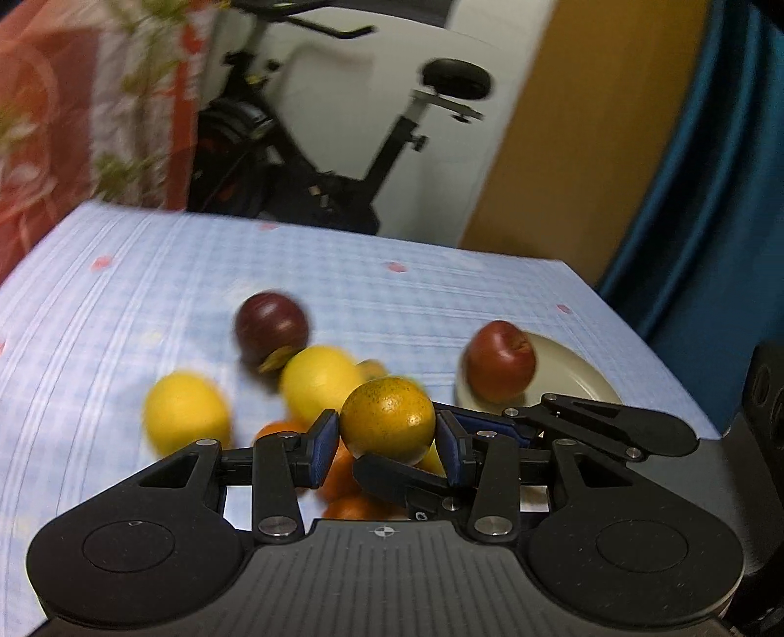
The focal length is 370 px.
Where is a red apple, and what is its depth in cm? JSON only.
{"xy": [499, 355], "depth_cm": 27.6}
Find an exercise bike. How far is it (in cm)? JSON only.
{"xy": [251, 169], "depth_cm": 102.9}
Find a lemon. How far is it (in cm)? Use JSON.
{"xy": [186, 407], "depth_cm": 16.6}
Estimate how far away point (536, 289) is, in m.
0.53
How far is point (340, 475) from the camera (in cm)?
18.4
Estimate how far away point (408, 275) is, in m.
0.45
